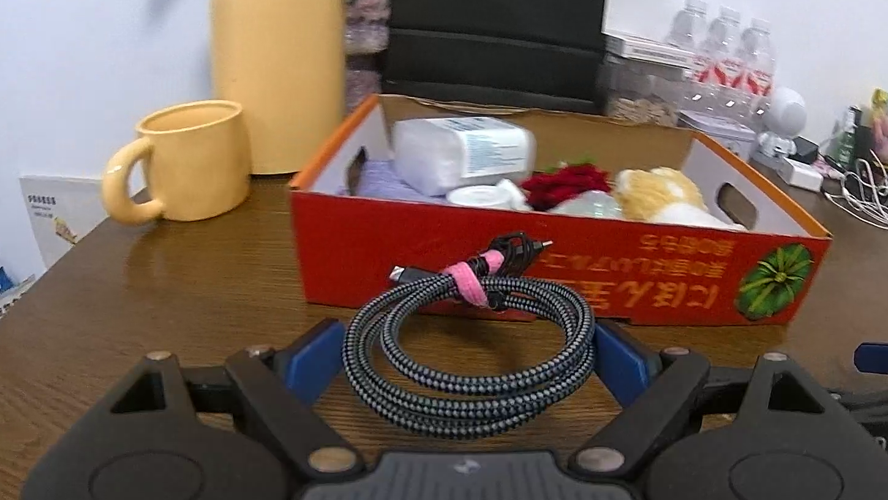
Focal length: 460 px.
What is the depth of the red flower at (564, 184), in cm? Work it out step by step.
True size ≈ 5.2 cm
Edges: (528, 195), (605, 172)
Apparent size = √((605 - 528)² + (195 - 172)²) = 80 px
Depth = focal length × true size / apparent size = 460 × 5.2 / 80 = 29.9 cm
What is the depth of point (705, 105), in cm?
59.6
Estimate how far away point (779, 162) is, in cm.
58.6
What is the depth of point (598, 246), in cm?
22.3
